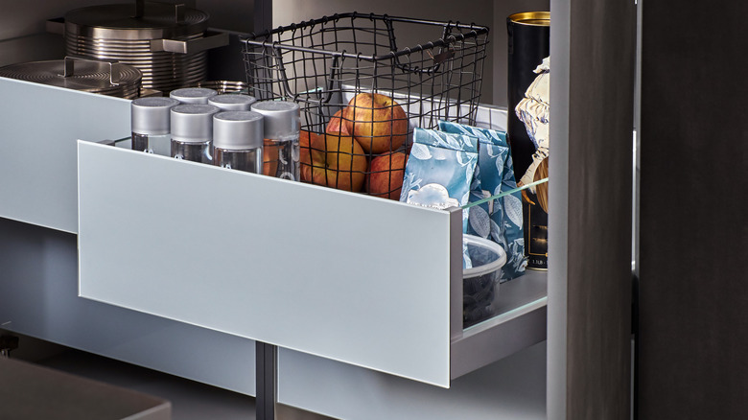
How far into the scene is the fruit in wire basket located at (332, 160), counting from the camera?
It's roughly 183.9 centimetres from the lens.
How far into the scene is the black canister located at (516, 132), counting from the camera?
It's roughly 188.9 centimetres from the lens.
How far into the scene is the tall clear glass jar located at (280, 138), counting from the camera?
It's roughly 178.4 centimetres from the lens.
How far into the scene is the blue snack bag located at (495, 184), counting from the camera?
It's roughly 177.6 centimetres from the lens.
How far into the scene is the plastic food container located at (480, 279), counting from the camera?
It's roughly 167.3 centimetres from the lens.
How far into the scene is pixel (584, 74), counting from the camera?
It's roughly 159.5 centimetres from the lens.
